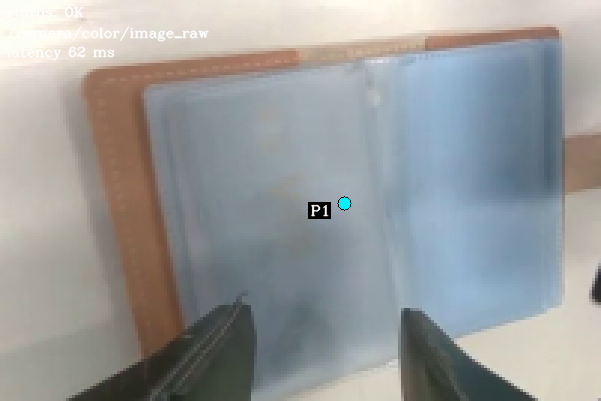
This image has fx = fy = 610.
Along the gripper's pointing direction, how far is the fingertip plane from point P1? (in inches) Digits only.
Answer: 1.8
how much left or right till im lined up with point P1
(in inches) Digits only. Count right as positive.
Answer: 0.2
